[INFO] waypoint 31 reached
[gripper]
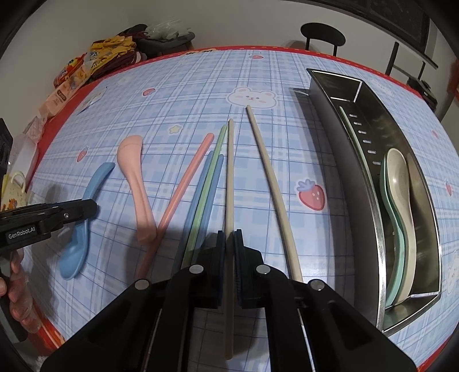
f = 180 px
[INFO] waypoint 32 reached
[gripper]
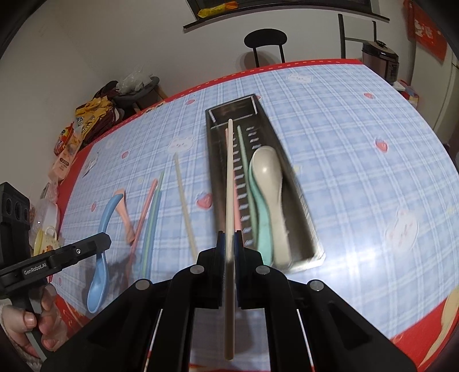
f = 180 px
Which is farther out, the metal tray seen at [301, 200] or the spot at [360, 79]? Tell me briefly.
Looks like the spot at [360, 79].
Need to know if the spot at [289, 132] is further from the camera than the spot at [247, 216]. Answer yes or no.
yes
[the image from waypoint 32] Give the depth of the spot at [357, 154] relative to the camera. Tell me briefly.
Close to 8.2 inches.
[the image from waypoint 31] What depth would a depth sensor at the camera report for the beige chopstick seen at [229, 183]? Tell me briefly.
6.1 inches, roughly.
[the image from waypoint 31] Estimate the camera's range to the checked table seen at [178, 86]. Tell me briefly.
Close to 10.0 inches.
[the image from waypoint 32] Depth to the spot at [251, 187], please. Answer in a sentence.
The depth is 8.7 inches.
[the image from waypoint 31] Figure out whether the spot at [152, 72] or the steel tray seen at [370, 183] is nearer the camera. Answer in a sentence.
That's the steel tray seen at [370, 183].
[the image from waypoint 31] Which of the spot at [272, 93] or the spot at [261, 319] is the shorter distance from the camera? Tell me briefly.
the spot at [261, 319]
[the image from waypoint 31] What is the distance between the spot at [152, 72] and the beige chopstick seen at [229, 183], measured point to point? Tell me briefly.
About 14.3 inches.
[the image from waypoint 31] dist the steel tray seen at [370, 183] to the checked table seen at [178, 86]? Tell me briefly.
Around 11.8 inches.
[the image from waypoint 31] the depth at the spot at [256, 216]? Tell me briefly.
5.4 inches from the camera.
